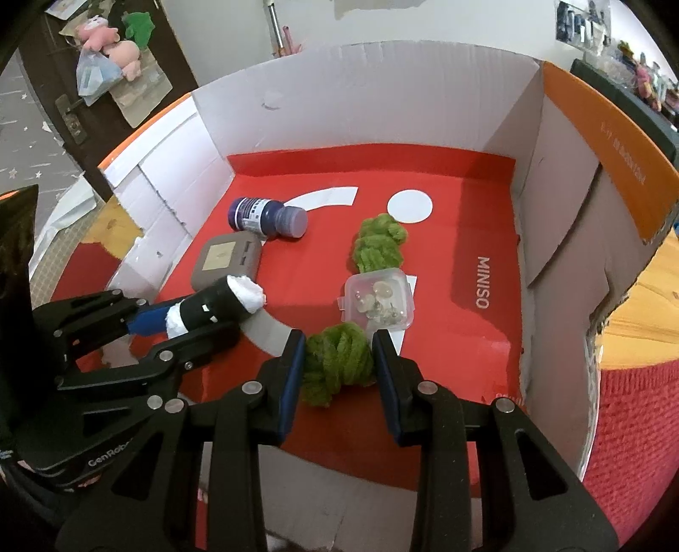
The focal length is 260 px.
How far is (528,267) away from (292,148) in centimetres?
20.2

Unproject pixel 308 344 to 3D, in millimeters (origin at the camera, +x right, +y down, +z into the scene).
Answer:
(-13, 32, 112)

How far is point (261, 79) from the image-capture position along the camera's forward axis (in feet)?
0.515

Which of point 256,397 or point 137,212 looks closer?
point 256,397

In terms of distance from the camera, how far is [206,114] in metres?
0.188

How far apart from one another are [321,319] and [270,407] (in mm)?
77

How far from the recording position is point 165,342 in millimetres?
104

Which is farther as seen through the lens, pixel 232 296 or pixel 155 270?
pixel 155 270

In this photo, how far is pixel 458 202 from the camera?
0.548ft

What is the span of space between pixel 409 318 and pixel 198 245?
0.600ft

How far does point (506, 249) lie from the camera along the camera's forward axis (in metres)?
0.140

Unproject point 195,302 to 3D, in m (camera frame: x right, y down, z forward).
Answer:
(-0.079, 0.017, 0.128)

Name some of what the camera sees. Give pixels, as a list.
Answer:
- clear tub [377, 301]

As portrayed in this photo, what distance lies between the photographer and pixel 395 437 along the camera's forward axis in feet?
0.213

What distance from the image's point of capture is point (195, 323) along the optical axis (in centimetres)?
12.7

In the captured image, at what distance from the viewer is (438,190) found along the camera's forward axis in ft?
0.577

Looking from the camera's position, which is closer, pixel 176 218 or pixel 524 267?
pixel 524 267

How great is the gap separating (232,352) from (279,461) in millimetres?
70
